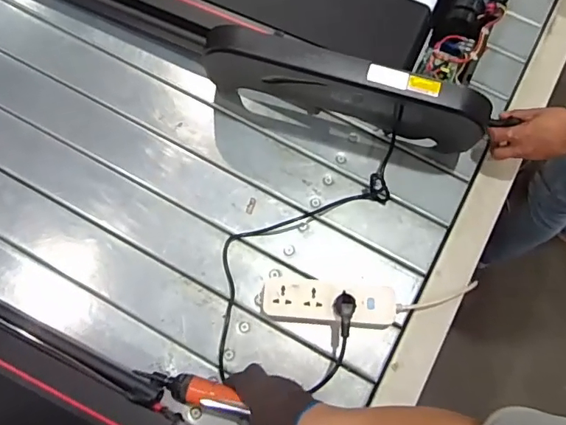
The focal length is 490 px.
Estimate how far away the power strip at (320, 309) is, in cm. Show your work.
Opposite edges: (260, 296), (396, 310)
Physical size ≈ 22.1 cm
Size in the image = √((396 − 260)² + (310 − 296)²) = 137 px
Depth = focal length × physical size ÷ size in the image = 490 × 22.1 ÷ 137 = 79.0 cm
